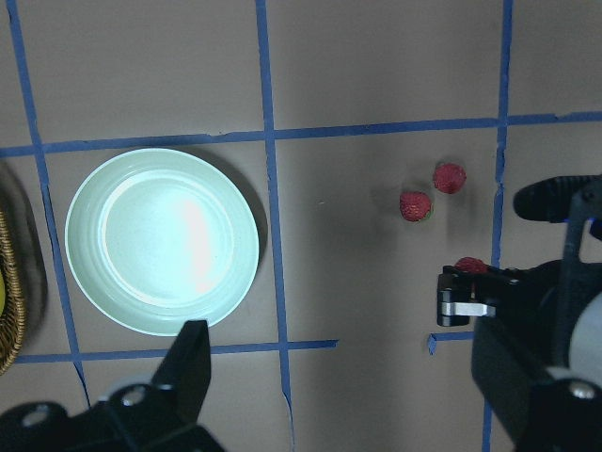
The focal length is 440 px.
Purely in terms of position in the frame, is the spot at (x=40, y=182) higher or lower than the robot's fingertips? higher
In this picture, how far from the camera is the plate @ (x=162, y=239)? 47.1 centimeters
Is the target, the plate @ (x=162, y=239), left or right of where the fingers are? left
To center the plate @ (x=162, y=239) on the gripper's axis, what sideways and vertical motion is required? left: 17.5 centimeters, down: 4.2 centimeters
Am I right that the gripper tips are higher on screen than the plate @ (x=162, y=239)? no
